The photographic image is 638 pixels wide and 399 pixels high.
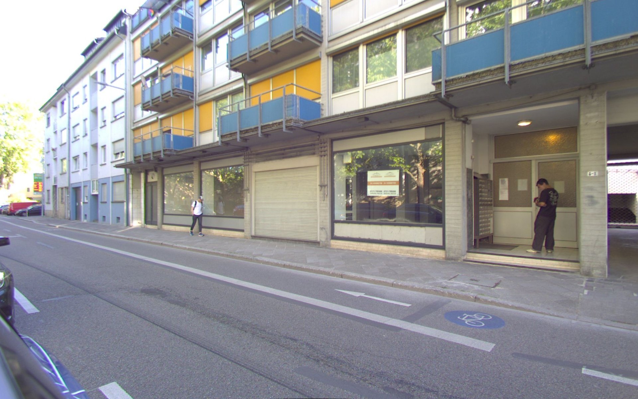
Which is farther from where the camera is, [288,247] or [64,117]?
[64,117]

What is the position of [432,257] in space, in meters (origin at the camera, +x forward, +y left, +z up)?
(8.28, -2.95, -1.43)

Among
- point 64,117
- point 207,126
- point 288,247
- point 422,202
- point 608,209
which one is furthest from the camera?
point 64,117

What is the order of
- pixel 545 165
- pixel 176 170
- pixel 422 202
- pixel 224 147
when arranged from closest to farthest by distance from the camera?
pixel 545 165 < pixel 224 147 < pixel 176 170 < pixel 422 202

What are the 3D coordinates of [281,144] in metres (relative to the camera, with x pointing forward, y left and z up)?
(11.84, 1.15, 1.86)

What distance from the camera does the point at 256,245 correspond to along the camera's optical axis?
38.7 feet

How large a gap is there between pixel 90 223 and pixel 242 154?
21.0 meters

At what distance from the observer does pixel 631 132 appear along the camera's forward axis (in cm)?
955

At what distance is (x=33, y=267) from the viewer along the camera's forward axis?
27.4 feet

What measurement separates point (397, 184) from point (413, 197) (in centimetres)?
631

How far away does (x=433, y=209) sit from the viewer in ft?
54.5

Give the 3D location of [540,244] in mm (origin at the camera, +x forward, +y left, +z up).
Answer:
(7633, -5209, -1035)

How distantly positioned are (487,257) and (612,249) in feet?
7.30

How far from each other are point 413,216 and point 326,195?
608 centimetres

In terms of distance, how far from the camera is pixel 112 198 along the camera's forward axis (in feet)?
77.3

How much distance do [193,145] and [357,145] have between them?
931 cm

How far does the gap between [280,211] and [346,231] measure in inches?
117

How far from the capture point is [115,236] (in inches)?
657

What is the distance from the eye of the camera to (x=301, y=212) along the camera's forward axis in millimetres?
11397

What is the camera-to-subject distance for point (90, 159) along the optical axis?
2728 cm

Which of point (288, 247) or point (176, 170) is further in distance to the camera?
point (176, 170)

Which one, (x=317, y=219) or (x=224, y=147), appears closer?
(x=317, y=219)

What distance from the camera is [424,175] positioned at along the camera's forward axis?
1630 centimetres
